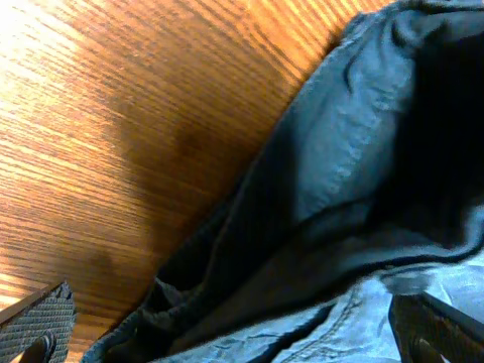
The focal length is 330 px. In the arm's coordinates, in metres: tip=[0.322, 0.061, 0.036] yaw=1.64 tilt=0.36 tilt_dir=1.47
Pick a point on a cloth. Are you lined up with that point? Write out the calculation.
Cloth: pixel (398, 104)
Spot straight below the gripper: (189, 204)
Gap right in the image ≈ 0.090 m
Gap up in the image ≈ 0.038 m
Image right, in the arm's axes = (cos(yaw), sin(yaw)) = (cos(1.64), sin(1.64)) = (-0.069, 0.998)
Image up, in the arm's axes = (-sin(yaw), cos(yaw)) = (-0.998, -0.069)
Move = gap right * image right + gap up * image up = 0.090 * (-0.069, 0.998) + 0.038 * (-0.998, -0.069) = (-0.044, 0.087) m
Target = tip + move = (0.322, 0.061) + (-0.044, 0.087) = (0.278, 0.148) m
Length of the move = sqrt((-0.044)^2 + 0.087^2) = 0.097 m
Lined up (within 0.02 m)? 0.097 >= 0.02, so no
